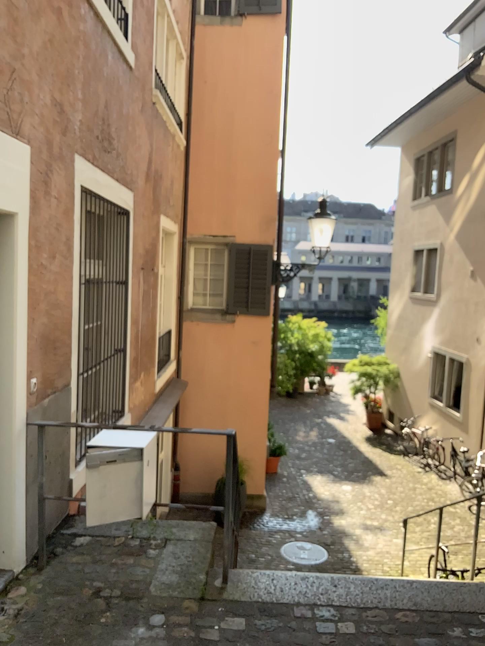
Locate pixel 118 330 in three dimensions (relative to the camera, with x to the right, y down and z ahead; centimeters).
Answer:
(-112, 9, 490)

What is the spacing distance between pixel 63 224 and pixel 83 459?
1610mm

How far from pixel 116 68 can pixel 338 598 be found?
4.40 m

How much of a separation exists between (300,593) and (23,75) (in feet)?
10.6

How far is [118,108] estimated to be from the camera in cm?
475

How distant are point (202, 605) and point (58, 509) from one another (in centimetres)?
133

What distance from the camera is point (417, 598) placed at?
10.1 feet

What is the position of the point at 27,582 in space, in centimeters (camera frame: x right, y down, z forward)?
(-122, 148, 307)

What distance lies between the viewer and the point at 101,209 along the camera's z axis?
4484 mm

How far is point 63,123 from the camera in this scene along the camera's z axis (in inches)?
139

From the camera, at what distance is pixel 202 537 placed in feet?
11.9

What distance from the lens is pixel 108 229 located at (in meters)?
4.65

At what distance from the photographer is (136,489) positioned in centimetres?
286

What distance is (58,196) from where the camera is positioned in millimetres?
3494

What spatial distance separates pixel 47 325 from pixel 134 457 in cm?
112

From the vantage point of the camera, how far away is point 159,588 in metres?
3.04

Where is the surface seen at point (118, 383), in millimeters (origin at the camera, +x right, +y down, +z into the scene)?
(-1123, 563, 4895)
